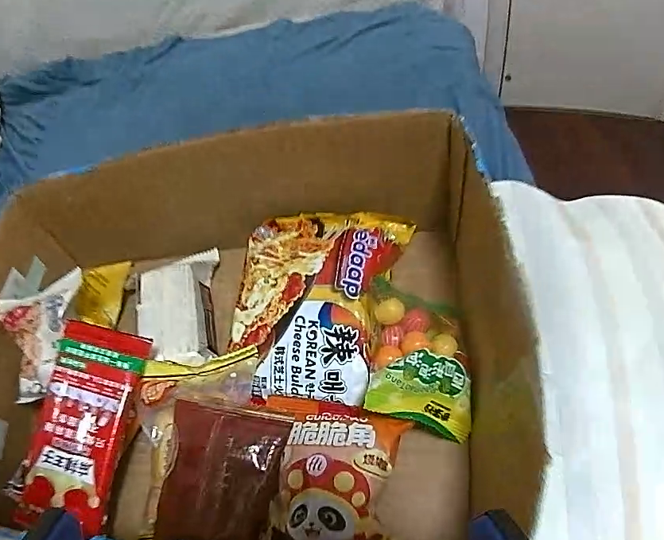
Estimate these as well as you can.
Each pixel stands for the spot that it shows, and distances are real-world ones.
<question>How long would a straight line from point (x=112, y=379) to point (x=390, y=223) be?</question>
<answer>9.4 inches</answer>
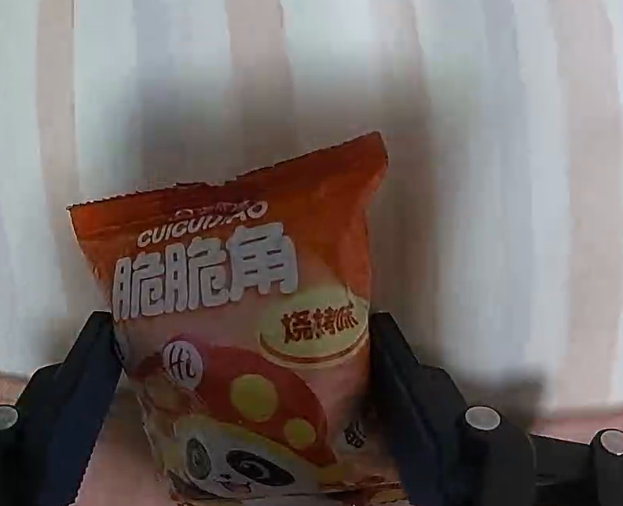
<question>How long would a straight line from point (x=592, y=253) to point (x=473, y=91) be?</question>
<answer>1.9 inches</answer>
